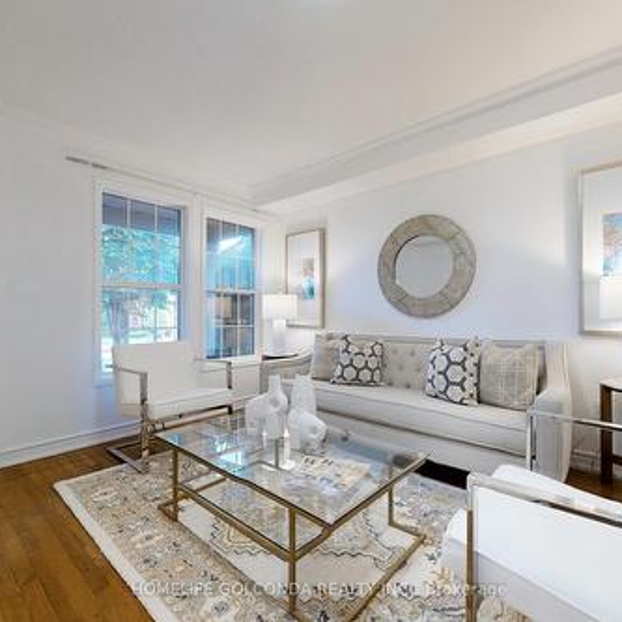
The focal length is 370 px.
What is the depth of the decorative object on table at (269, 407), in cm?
203.1
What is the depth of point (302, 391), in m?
2.004
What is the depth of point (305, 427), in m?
1.891
